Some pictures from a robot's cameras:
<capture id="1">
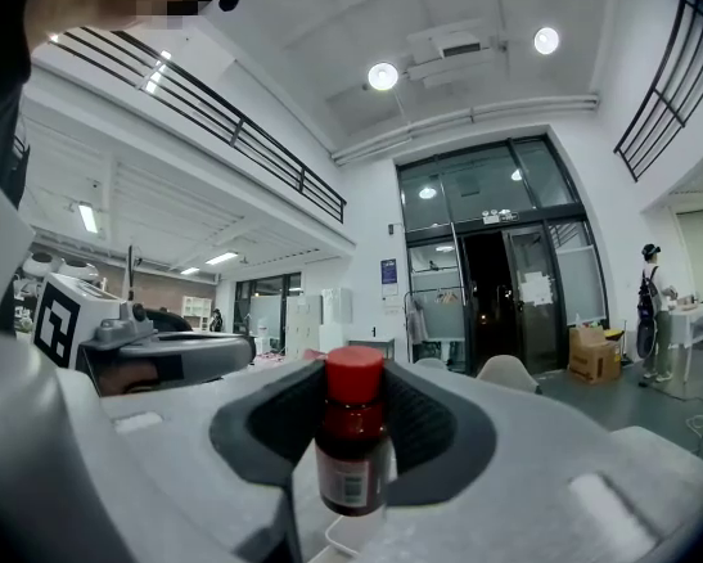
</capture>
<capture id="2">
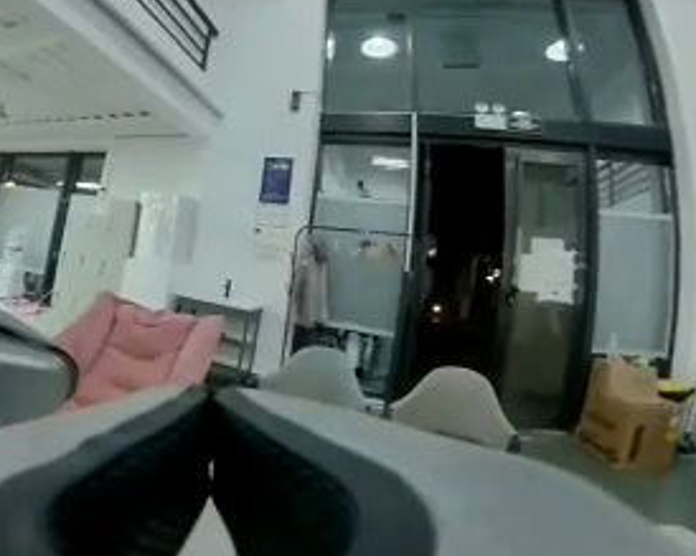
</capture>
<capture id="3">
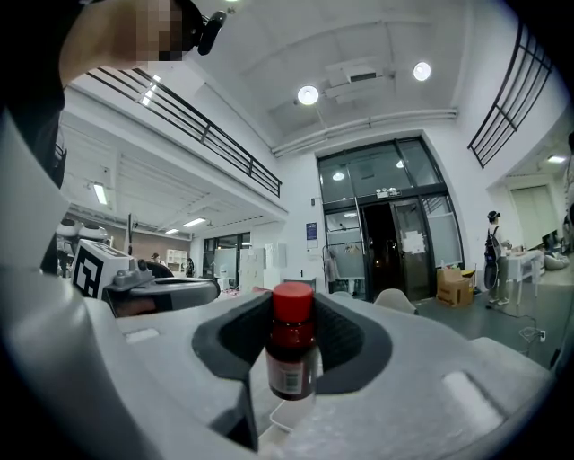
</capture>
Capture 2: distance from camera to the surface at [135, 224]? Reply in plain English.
I'd say 11.1 feet.
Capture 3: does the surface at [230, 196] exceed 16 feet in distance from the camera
no
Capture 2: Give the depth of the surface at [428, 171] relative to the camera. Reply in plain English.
That's 12.7 feet.
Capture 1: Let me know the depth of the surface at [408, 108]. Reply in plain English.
The surface at [408, 108] sits about 11.9 feet away.
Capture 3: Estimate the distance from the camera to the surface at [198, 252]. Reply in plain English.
The surface at [198, 252] sits about 20.1 feet away.
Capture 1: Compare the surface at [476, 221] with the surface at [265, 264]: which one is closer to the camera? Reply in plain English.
the surface at [476, 221]
